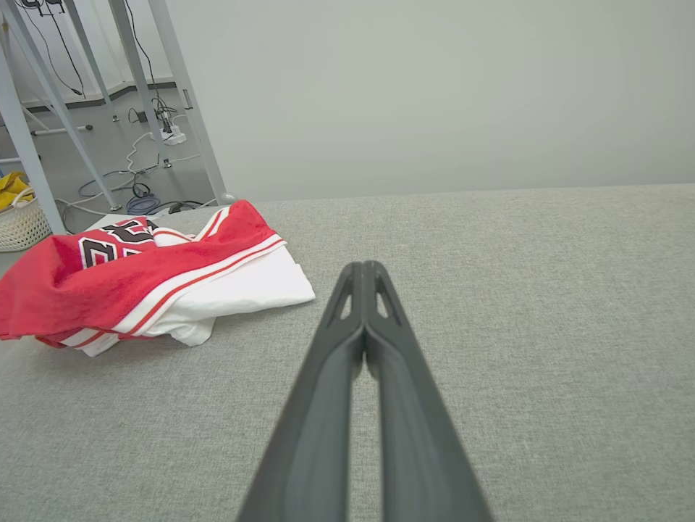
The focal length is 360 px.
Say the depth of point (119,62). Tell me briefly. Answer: Looks like 8.7 feet.
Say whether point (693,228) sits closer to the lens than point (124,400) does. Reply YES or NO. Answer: NO.
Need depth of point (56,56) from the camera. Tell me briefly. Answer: 7.5 feet.
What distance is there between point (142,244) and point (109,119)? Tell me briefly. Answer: About 8.5 feet.
